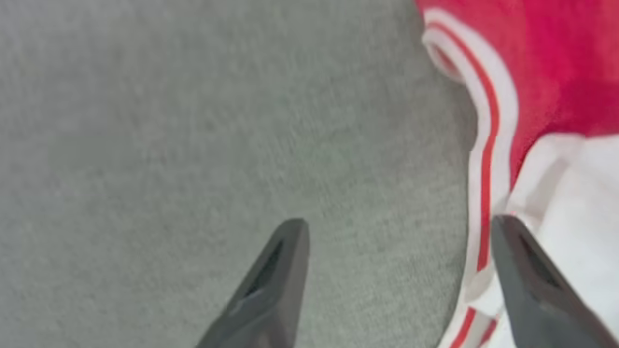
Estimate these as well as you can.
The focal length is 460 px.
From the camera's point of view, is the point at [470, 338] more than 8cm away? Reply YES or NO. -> YES
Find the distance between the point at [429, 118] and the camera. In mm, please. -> 167mm
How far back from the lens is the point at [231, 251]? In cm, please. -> 19.2cm
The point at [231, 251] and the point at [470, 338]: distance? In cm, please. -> 10.7cm
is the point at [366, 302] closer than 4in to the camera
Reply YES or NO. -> NO
